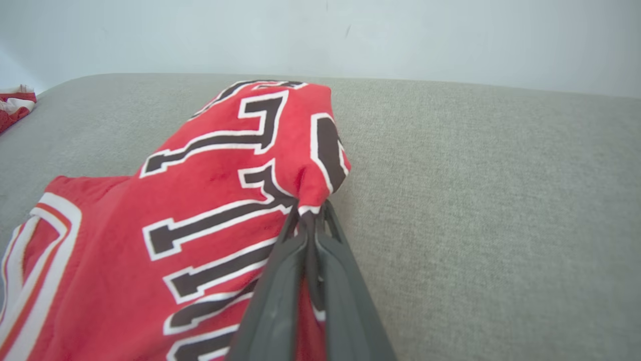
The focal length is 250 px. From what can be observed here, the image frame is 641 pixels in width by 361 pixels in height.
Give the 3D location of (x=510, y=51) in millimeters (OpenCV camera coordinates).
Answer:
(279, -214, 350)

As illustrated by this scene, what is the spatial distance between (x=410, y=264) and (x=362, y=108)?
0.140m

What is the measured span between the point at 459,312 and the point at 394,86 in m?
0.195

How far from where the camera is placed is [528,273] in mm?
107

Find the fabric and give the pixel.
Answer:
(220, 190)

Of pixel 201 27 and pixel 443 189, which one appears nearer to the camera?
pixel 443 189

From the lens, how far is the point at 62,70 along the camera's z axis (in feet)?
2.266

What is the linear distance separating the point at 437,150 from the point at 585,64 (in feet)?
1.243

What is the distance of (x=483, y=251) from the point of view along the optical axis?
11.6 cm

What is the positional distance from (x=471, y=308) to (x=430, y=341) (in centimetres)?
2.3

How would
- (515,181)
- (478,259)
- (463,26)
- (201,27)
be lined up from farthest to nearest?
(201,27)
(463,26)
(515,181)
(478,259)

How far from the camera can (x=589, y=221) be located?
0.117 m

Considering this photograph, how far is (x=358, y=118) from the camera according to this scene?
0.653ft

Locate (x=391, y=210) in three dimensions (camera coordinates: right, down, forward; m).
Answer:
(0.040, 0.007, 0.138)

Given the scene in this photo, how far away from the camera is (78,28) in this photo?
559 millimetres

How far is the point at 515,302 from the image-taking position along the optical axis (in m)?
0.101

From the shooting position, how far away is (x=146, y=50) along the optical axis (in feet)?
1.801

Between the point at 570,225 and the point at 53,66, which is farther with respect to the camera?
the point at 53,66
